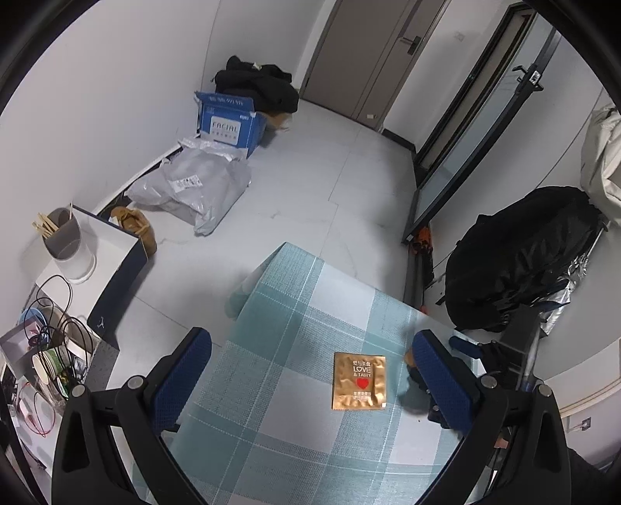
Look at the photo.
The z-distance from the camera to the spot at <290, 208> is 96.8 cm.
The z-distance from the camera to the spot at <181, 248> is 70.6 cm.
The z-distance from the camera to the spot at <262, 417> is 18.2 cm.
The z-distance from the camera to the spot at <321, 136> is 148.6 cm.
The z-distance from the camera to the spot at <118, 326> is 49.7 cm.
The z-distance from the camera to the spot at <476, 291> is 45.2 cm.
